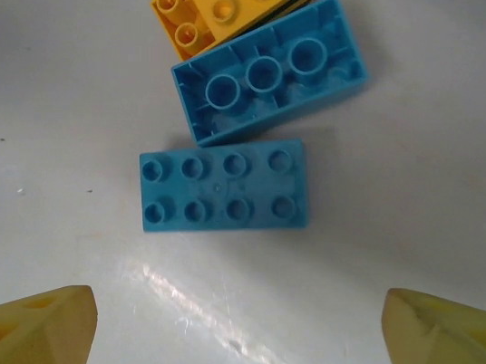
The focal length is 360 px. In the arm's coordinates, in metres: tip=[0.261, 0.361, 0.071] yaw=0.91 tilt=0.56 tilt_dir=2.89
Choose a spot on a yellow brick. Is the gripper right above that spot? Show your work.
Yellow brick: at (232, 1)
Spot straight below the gripper: (270, 265)
Error right in the picture ≈ -0.010 m
Error up in the picture ≈ 0.099 m
Picture right, in the arm's axes = (cos(yaw), sin(yaw)) = (cos(0.91), sin(0.91)) = (0.614, 0.790)
Picture up, in the arm's axes = (-sin(yaw), cos(yaw)) = (-0.790, 0.614)
Move = error right × picture right + error up × picture up = -0.010 × (0.614, 0.790) + 0.099 × (-0.790, 0.614) = (-0.084, 0.053) m
Target = tip + move = (0.261, 0.361) + (-0.084, 0.053) = (0.177, 0.414) m
Distance to move = √((-0.084)² + 0.053²) = 0.099 m
Lined up (within 0.02 m)? 0.099 ≥ 0.02, so no
